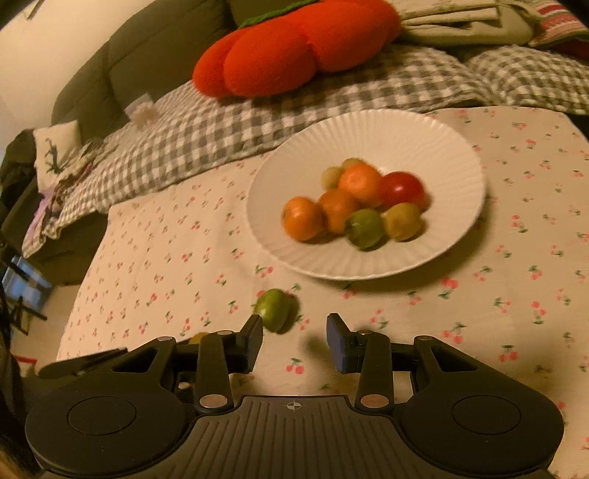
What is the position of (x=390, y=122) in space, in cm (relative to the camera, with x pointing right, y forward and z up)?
(10.1, 25.5, 14.0)

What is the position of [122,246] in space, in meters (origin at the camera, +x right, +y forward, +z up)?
(-0.282, 0.387, 0.014)

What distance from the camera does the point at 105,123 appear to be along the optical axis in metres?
0.855

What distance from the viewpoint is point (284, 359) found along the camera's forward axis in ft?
0.636

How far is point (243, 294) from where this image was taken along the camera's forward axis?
0.241 meters

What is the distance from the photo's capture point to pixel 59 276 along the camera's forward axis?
3.201 feet

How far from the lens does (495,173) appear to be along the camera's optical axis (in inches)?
8.24

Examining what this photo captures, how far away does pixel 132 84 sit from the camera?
76.3cm

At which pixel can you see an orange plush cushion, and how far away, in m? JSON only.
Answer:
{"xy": [294, 51], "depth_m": 0.271}

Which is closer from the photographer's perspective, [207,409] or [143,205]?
[207,409]

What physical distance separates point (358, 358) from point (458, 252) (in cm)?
14.7

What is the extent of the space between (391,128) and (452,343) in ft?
0.707

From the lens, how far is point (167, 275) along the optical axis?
30.1 cm

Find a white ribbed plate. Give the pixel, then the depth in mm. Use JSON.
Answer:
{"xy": [368, 136], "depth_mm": 267}

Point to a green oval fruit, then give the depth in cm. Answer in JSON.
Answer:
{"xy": [276, 308], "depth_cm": 20.0}

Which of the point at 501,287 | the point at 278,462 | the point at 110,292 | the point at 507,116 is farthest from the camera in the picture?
the point at 110,292

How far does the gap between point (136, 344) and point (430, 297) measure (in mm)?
295

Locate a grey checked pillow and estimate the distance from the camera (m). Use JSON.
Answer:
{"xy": [257, 110], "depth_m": 0.353}

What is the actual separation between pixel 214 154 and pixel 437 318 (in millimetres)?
357

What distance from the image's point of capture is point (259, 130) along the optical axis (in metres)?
0.348

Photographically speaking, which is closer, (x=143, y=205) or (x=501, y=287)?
(x=501, y=287)
